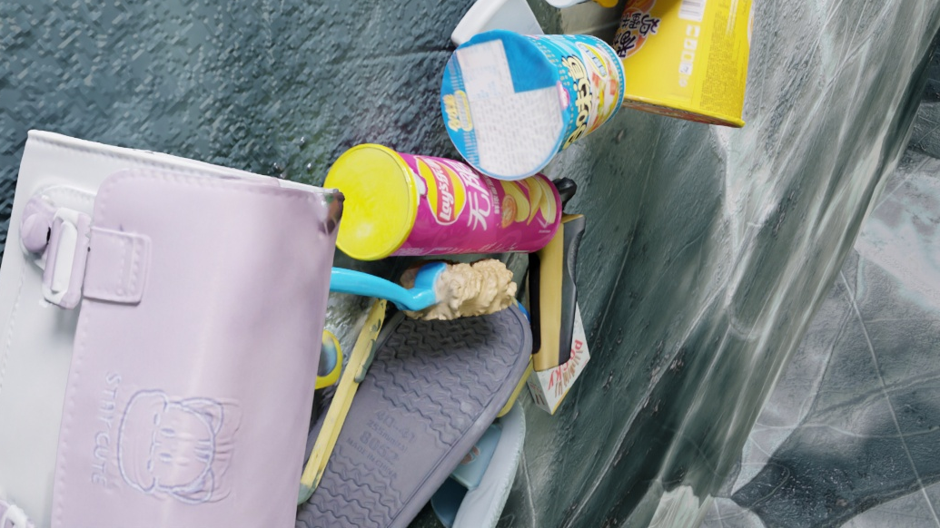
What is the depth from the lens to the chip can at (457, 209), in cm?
59.2
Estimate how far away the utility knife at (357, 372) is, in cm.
58.4
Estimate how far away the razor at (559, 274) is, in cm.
71.9
